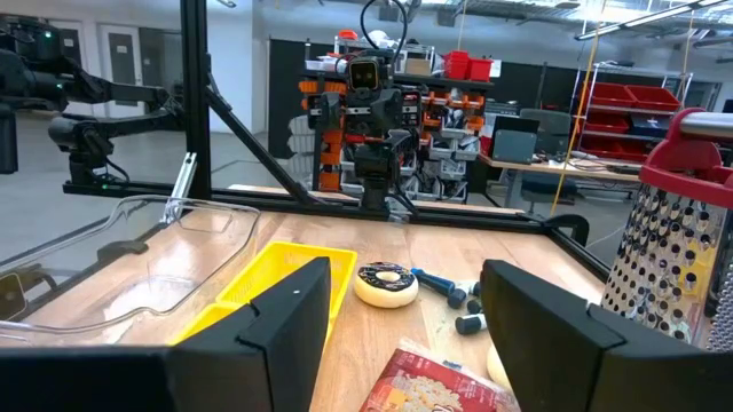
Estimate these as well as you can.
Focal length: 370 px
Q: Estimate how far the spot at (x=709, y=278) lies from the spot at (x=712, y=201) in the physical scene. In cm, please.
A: approximately 6 cm
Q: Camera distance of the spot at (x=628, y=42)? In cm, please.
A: approximately 426 cm
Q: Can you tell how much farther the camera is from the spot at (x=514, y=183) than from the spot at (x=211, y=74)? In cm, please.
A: approximately 174 cm
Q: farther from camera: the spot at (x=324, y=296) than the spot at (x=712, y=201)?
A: no
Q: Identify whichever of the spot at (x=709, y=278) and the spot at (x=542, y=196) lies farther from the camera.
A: the spot at (x=542, y=196)
